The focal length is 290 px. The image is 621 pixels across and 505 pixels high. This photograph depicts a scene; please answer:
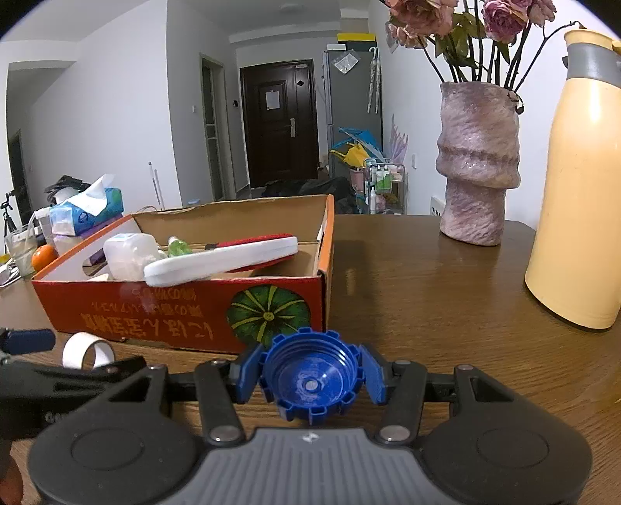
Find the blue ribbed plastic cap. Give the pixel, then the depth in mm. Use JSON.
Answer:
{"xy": [309, 379], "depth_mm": 135}

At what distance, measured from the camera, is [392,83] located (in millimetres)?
1858

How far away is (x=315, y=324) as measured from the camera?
19.4 cm

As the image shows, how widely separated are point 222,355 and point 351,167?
2.560 metres

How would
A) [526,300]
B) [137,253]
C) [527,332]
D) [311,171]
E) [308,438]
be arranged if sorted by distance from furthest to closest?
1. [311,171]
2. [137,253]
3. [526,300]
4. [527,332]
5. [308,438]

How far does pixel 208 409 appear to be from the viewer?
0.215ft

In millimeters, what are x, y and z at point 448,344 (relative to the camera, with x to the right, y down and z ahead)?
(111, 52, 214)

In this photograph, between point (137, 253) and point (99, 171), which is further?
point (99, 171)

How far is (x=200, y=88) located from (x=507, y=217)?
3413 millimetres

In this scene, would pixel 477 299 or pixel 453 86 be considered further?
pixel 453 86

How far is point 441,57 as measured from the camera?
2.858 feet

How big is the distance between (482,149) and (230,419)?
402mm

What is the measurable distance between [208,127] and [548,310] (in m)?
3.816

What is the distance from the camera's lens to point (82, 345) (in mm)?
161

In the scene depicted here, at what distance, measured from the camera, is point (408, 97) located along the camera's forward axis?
150.4cm

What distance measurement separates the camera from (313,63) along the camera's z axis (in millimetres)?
3544

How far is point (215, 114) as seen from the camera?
130.49 inches

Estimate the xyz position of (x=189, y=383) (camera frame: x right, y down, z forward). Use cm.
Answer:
(-4.2, 3.6, 9.0)
